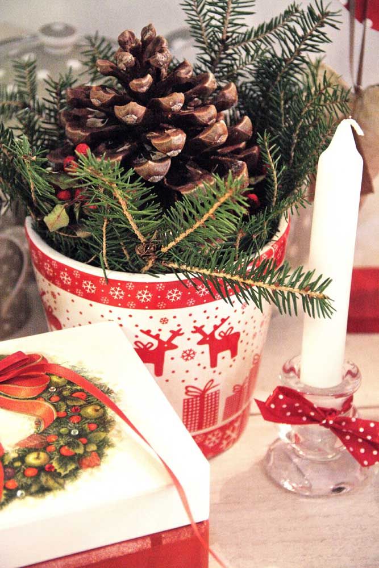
The object referred to as the white taper candle is roughly 12.8 centimeters long.
To fit around the glass candle holder, the fingers should spread 5.0 centimeters.
In camera coordinates, the glass candle holder has a depth of 51.9 centimeters.
The distance from the camera to the white taper candle comes out to 47.1 centimeters.
Side to side, the width of the white taper candle is about 2.1 centimeters.
The estimated depth of the red and white ceramic pot from the camera is 48.4 centimeters.
